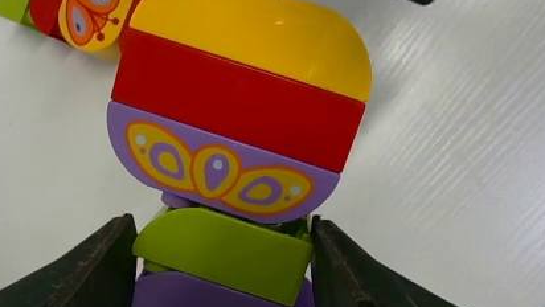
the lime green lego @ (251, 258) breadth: 1.8 cm
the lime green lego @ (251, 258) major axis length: 4.4 cm
